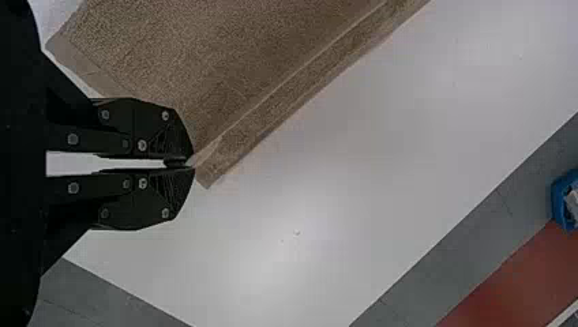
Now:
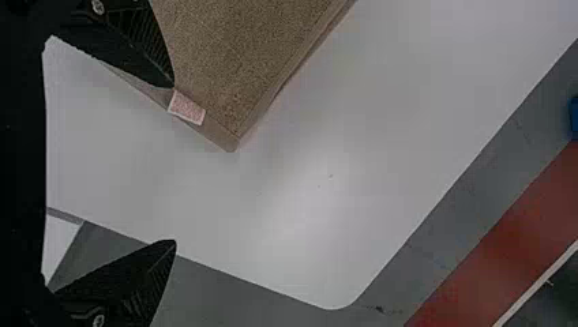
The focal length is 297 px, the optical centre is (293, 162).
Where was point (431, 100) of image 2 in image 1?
[407, 174]
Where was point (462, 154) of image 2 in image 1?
[433, 230]
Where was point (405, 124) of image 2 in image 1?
[379, 194]
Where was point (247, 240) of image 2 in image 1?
[203, 286]
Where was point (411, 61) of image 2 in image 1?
[390, 136]
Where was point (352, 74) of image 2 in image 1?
[333, 140]
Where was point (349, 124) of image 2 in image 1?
[324, 186]
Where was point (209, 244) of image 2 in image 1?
[163, 285]
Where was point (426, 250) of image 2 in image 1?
[399, 310]
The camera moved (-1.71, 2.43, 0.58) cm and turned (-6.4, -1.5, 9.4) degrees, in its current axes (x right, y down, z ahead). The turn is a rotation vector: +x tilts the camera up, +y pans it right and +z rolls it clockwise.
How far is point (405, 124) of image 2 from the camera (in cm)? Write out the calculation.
Same point in image 1: (379, 194)
Lens distortion: small
Without the rotation = (379, 194) rotated by (6.4, 1.5, -9.4) degrees = (389, 146)
Disparity in y = 146 − 124 = 22 px
Pixels from centre = 146 − 162 = -16 px
Depth = (focal length × move down − pixels from centre × move ahead) / disparity = (297 × 2.43 − (-16) × 0.58) / 22 = (721.71 − (-9.28)) / 22 = 730.99 / 22 = 33.2 cm
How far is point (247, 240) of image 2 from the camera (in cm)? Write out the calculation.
Same point in image 1: (203, 286)
Lens distortion: small
Without the rotation = (203, 286) rotated by (6.4, 1.5, -9.4) degrees = (233, 260)
Disparity in y = 260 − 240 = 20 px
Pixels from centre = 260 − 162 = 98 px
Depth = (focal length × move down − pixels from centre × move ahead) / disparity = (297 × 2.43 − 98 × 0.58) / 20 = (721.71 − 56.84) / 20 = 664.87 / 20 = 33.2 cm
